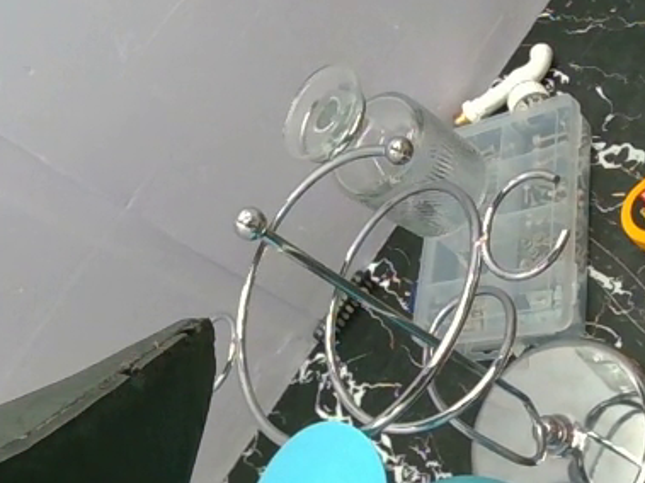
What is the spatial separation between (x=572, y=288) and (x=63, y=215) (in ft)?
1.22

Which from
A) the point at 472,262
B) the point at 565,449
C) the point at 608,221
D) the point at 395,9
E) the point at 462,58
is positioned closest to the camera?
the point at 472,262

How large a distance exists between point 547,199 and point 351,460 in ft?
1.03

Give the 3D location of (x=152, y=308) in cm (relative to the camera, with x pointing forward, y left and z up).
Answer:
(62.7, 13.5, -5.5)

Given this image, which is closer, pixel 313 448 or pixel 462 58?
pixel 313 448

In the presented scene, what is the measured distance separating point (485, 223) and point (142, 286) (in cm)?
37.1

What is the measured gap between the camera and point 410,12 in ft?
2.12

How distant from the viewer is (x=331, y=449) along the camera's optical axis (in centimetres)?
30.8

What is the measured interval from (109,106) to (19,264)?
0.431 ft

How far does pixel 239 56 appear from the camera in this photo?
1.933 feet

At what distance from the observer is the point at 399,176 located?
402mm

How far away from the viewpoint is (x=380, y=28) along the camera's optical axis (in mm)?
637

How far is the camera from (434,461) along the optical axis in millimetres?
561

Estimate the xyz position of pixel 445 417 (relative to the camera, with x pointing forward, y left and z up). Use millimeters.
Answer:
(361, -62, -88)

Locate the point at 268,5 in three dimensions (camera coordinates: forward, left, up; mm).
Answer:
(587, 40, 183)

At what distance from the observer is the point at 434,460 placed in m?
0.56

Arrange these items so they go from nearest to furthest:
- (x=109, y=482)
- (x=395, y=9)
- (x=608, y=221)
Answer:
(x=109, y=482) < (x=608, y=221) < (x=395, y=9)

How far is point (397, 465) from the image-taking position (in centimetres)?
58.5

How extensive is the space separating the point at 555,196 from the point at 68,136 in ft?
1.17

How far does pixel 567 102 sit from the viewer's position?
1.874 ft

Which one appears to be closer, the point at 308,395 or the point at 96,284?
the point at 96,284

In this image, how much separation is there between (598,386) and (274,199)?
1.023ft

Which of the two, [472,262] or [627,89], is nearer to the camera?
[472,262]
